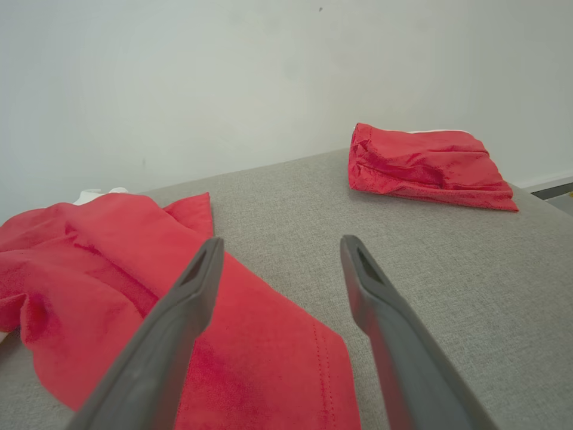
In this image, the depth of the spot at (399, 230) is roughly 263 mm.
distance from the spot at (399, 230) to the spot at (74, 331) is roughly 264 mm
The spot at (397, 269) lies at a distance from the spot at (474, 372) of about 87 mm.
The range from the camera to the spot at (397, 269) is 225 mm.
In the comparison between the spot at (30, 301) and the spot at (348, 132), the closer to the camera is the spot at (30, 301).
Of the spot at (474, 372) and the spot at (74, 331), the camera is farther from the spot at (74, 331).
